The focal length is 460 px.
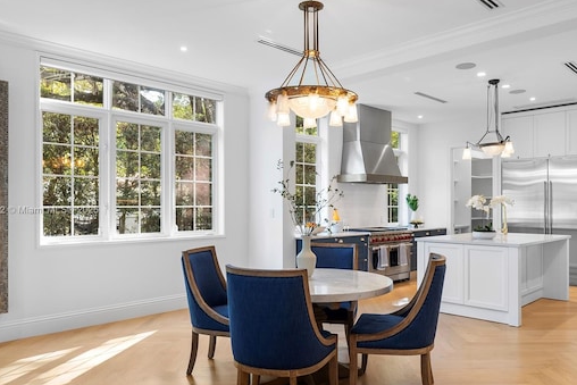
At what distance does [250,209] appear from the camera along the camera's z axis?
6.13 m

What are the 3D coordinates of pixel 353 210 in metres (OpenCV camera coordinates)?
(1.05, 0.29, 7.24)

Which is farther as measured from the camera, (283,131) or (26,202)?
(283,131)

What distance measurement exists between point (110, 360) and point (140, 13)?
2.79 meters

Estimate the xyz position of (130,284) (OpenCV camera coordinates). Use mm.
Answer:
(-1723, 1009, 5067)

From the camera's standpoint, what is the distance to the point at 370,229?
692 cm

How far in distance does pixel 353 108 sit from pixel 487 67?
2.47 meters

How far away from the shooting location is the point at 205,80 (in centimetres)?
573

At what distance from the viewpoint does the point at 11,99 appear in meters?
4.37

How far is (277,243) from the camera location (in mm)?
5737

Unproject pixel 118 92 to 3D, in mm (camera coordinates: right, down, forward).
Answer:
(-1852, -1090, 5179)

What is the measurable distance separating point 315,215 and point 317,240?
0.85 m

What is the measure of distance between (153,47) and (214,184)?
76.2 inches

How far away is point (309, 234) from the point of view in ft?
10.7

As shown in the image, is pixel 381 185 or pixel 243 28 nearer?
pixel 243 28

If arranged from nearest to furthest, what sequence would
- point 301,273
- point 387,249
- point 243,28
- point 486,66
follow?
point 301,273 < point 243,28 < point 486,66 < point 387,249

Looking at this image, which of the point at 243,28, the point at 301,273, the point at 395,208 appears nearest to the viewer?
the point at 301,273

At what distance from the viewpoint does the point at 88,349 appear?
3.99 metres

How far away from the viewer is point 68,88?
4845 millimetres

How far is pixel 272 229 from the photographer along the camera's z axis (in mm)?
5818

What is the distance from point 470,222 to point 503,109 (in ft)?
6.89

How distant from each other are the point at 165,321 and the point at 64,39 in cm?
292
